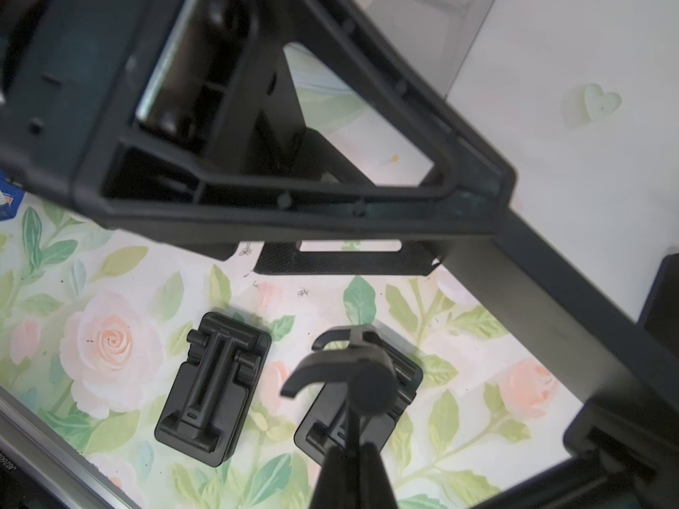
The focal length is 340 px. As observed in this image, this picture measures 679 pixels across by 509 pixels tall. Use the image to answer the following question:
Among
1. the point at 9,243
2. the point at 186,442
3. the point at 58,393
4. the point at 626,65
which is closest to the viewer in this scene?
the point at 186,442

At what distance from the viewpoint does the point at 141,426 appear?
32.7 centimetres

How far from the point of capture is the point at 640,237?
0.297 metres

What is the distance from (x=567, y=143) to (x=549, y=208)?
0.061m

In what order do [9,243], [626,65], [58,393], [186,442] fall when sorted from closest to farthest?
[186,442], [626,65], [58,393], [9,243]

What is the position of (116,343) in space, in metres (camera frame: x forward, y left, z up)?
(0.341, 0.220, -0.083)

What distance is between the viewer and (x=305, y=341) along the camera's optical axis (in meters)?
0.318

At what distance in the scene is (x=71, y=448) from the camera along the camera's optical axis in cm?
33.2

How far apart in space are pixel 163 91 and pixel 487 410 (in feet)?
1.052

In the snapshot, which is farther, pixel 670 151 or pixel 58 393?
pixel 58 393

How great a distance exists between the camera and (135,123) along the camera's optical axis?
0.214 ft

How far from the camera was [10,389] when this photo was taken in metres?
0.348

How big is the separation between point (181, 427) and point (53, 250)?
23.0 centimetres

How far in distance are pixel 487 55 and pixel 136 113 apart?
14.37 inches

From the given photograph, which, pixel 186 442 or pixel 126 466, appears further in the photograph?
pixel 126 466

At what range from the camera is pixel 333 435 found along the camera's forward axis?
0.278 meters

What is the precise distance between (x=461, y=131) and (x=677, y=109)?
15.25 inches

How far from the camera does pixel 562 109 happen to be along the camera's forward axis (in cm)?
32.0

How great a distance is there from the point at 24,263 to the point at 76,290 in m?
0.067

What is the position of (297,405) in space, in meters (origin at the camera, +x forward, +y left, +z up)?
(0.311, 0.038, -0.130)

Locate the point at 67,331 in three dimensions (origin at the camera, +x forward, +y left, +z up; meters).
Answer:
(0.349, 0.275, -0.073)

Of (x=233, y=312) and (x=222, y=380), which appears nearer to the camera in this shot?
(x=222, y=380)

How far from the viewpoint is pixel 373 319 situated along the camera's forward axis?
31.3cm
